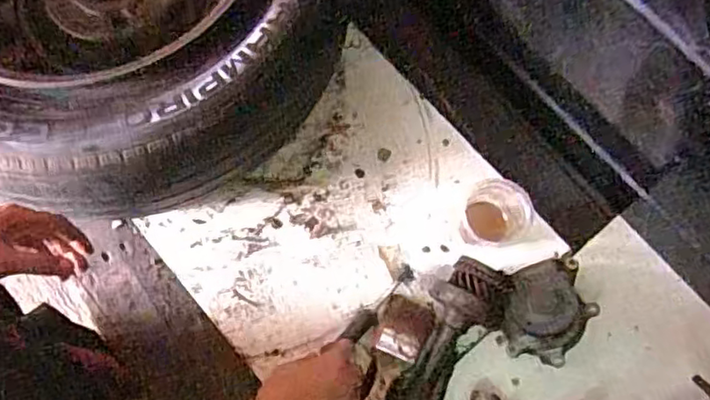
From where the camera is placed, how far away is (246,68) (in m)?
0.581

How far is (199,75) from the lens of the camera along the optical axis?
57.4cm

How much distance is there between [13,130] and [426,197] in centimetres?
44.0

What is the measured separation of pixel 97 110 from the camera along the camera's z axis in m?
0.560

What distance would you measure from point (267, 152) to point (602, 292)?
403mm

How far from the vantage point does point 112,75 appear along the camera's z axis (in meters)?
0.561

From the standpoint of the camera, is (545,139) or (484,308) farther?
(545,139)

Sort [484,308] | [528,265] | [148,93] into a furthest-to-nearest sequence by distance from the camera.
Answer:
[528,265] → [484,308] → [148,93]

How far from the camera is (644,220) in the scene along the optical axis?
0.731 metres

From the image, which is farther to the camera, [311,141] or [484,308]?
[311,141]

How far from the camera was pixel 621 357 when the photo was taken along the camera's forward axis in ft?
2.301

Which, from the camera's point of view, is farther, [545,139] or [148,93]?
[545,139]

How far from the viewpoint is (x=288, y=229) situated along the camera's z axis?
71.2 cm

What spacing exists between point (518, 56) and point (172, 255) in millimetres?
450

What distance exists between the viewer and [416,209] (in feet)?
2.407

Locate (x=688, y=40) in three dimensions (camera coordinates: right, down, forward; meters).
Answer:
(0.257, -0.123, 0.515)

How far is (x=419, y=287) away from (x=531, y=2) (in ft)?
1.068

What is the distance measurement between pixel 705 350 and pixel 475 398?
255 millimetres

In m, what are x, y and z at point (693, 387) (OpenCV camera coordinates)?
(0.356, 0.198, 0.684)

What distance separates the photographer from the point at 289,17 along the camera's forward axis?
23.86 inches

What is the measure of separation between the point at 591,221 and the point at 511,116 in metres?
0.154

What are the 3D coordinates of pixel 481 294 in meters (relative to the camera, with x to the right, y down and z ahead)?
(0.128, 0.096, 0.649)

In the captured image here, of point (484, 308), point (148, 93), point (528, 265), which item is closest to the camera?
point (148, 93)
